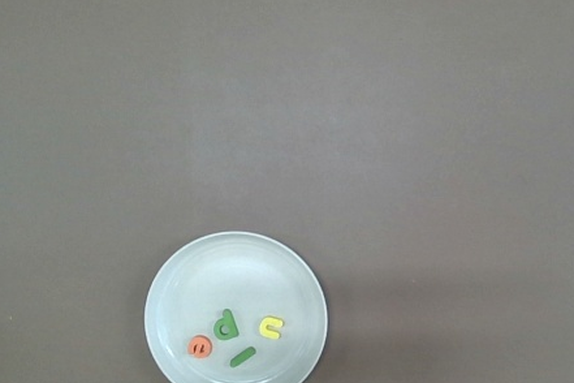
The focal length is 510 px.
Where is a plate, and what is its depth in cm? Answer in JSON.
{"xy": [234, 310], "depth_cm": 56.8}
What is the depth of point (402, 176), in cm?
56.3
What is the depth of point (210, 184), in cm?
55.8
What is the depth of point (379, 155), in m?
0.560
